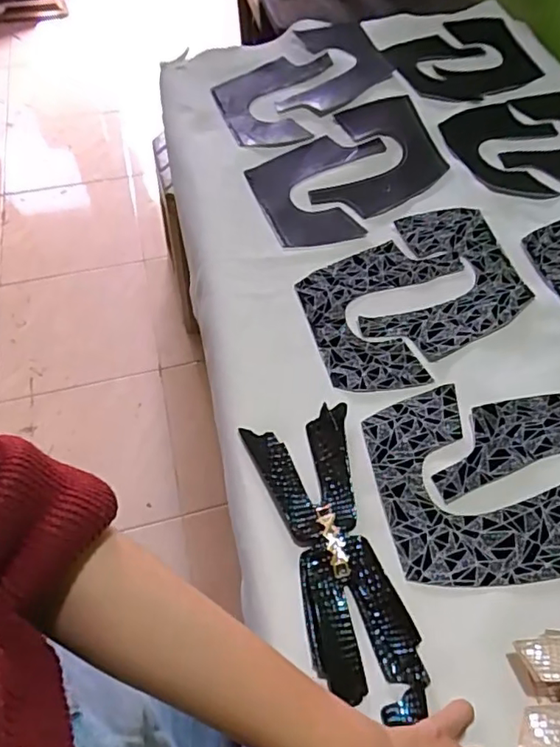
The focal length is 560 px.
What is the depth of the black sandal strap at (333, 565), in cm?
46.2
